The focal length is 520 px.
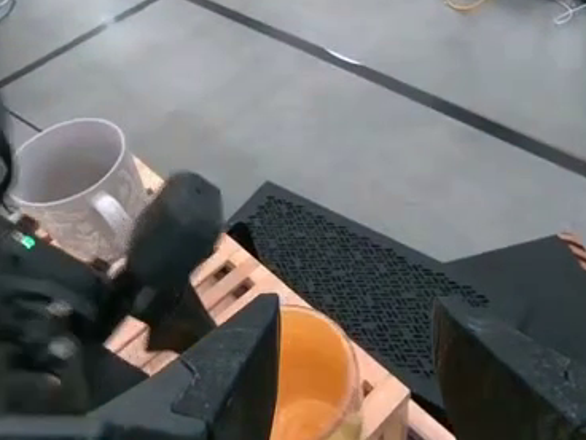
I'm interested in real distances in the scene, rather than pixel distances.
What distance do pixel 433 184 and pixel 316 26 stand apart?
1186mm

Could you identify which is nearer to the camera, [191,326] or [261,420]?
[261,420]

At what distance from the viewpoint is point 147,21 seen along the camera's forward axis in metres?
2.79

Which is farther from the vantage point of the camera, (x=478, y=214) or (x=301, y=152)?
(x=301, y=152)

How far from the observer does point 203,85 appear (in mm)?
2348

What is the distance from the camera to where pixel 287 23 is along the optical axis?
8.590 ft

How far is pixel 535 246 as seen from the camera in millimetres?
1552

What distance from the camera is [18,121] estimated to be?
2357mm

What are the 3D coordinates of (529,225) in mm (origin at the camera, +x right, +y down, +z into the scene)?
(751, 18, 1624)

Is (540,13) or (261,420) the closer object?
(261,420)

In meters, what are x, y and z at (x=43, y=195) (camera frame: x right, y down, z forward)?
(-0.207, -0.020, 0.435)

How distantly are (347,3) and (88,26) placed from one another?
1.37 metres

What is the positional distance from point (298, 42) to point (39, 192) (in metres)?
2.23

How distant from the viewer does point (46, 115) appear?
92.49 inches

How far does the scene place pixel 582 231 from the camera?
158.6cm

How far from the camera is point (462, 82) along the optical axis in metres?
2.13

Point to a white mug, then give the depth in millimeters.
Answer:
[74,179], 452 millimeters

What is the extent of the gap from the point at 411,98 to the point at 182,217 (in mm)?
2000
